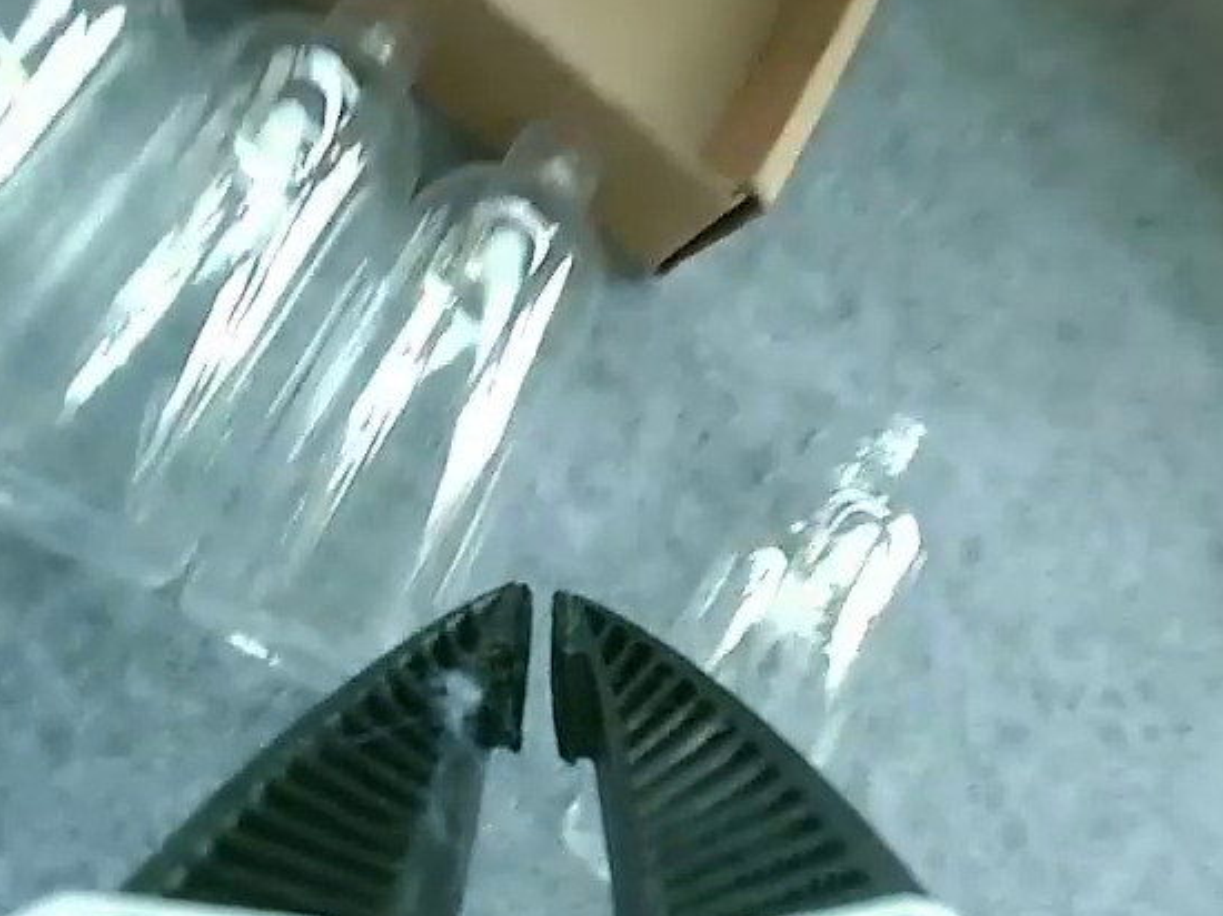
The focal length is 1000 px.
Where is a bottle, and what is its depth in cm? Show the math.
Position in the image: (103, 425)
Opposite edges: (22, 528), (394, 20)
Span in pixels = √((394 − 22)² + (528 − 20)²) = 630 px
Actual span ≈ 11.3 cm
Distance = focal length × actual span ÷ span in pixels = 1000 × 11.3 ÷ 630 = 17.9 cm
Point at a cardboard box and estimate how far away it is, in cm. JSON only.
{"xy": [685, 27], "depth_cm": 25.1}
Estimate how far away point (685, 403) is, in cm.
22.7
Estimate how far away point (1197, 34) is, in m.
0.369
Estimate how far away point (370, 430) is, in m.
0.192
